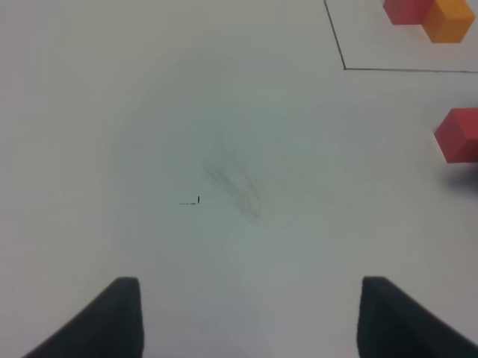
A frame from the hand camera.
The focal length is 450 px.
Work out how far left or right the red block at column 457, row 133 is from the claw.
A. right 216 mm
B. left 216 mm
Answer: A
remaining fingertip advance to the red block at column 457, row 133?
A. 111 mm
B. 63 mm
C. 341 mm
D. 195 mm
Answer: C
